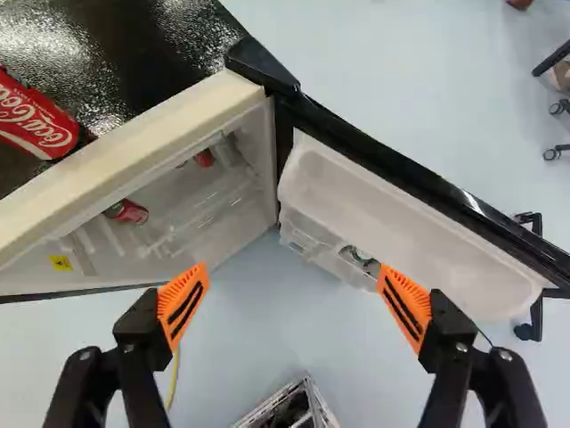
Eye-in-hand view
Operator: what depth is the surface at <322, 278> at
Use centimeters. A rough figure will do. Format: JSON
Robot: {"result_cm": 100}
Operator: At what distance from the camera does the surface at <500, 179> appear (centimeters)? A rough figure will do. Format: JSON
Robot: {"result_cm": 119}
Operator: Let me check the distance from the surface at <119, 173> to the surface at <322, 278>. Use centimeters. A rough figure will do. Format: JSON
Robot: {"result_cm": 90}
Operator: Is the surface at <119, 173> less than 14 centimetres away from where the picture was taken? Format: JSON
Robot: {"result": false}
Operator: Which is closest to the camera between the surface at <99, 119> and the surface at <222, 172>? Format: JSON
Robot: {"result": "surface at <99, 119>"}
